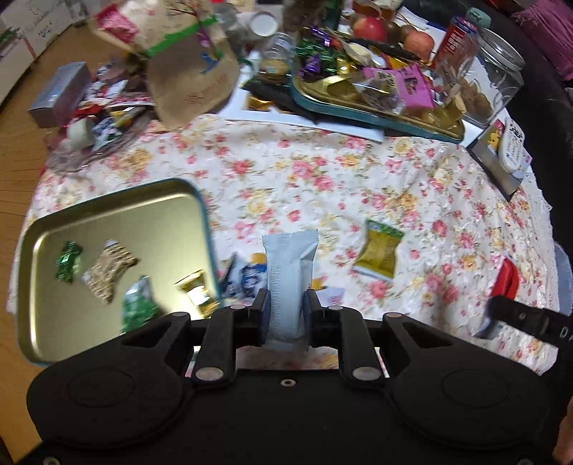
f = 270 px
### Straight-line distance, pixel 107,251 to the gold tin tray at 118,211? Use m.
0.064 meters

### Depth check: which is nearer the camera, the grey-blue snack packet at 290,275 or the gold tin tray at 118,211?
The grey-blue snack packet

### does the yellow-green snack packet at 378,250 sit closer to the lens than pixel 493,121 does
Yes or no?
Yes

